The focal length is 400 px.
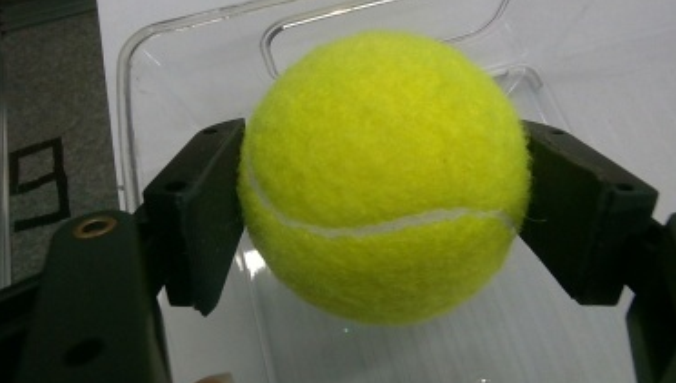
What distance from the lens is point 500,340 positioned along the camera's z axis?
0.148m

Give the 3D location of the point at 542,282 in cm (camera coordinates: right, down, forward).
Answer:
(8.1, 3.6, 15.3)

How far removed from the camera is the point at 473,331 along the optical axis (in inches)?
5.88

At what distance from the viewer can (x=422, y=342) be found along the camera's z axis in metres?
0.149

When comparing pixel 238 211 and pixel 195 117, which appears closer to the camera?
pixel 238 211

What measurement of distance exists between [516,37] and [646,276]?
151 millimetres

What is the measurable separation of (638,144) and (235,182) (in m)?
0.175

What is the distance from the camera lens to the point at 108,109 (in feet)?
3.134

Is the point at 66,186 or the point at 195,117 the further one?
the point at 66,186

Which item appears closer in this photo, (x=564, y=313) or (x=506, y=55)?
(x=564, y=313)

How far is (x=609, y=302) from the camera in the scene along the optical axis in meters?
0.081

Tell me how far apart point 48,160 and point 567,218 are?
1.101 m

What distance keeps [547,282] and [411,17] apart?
0.138m

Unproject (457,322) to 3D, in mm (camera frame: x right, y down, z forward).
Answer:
(46, 50, 151)

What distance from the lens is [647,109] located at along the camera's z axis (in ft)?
0.568

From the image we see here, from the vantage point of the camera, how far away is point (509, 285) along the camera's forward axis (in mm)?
154

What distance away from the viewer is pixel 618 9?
190mm

